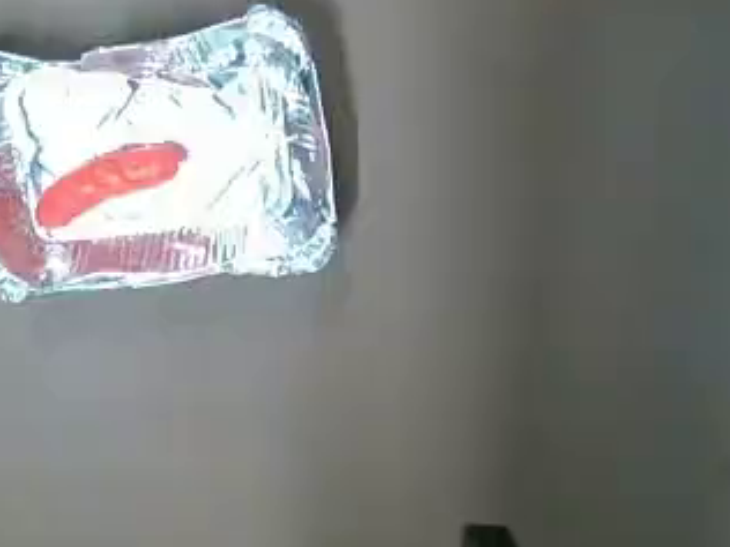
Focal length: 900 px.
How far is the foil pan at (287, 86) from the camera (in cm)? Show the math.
True size ≈ 14.6 cm
Opposite edges: (120, 45), (159, 284)
Size in the image = √((159 - 120)² + (284 - 45)²) = 242 px
Distance from the camera = focal length · true size / size in the image = 900 · 14.6 / 242 = 54.3 cm
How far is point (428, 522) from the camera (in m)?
0.628
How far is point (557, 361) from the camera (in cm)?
59.2
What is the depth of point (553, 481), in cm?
61.4
